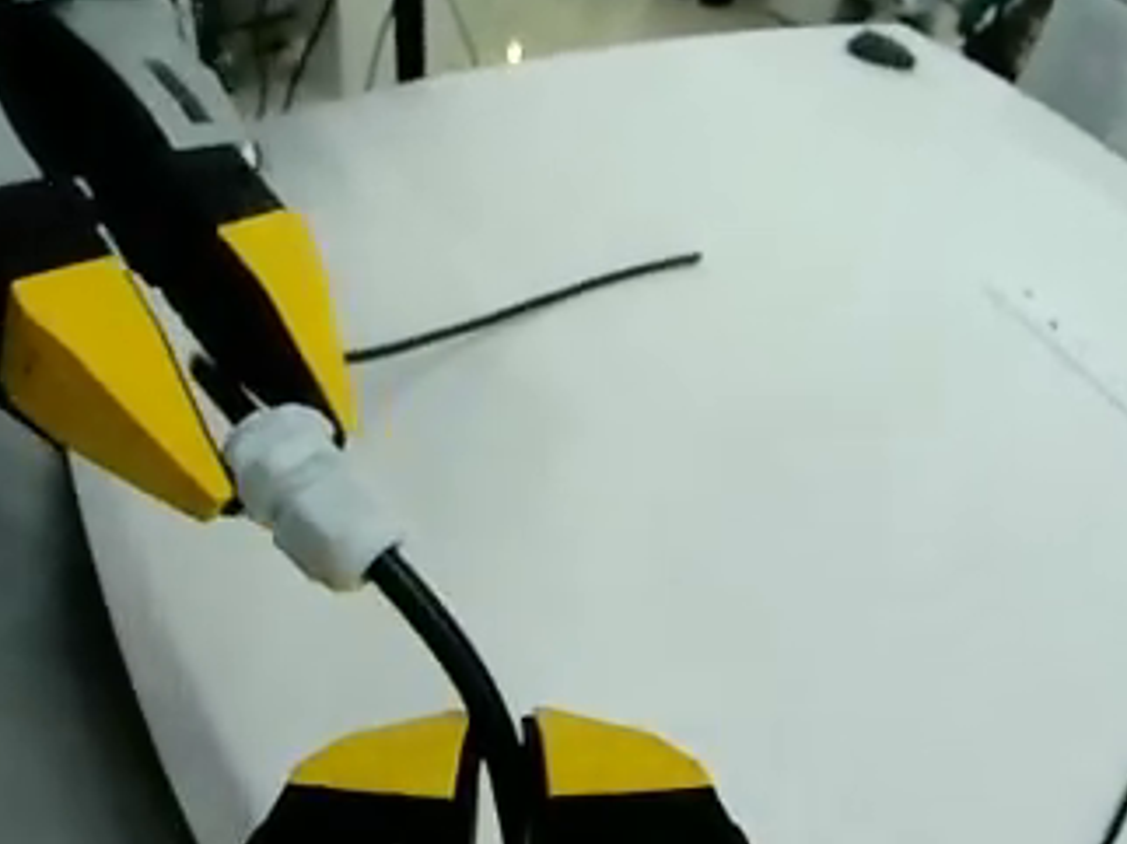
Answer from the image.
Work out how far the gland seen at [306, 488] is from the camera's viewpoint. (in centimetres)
Roughly 11.1 centimetres
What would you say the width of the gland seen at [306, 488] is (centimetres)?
Roughly 1.7 centimetres
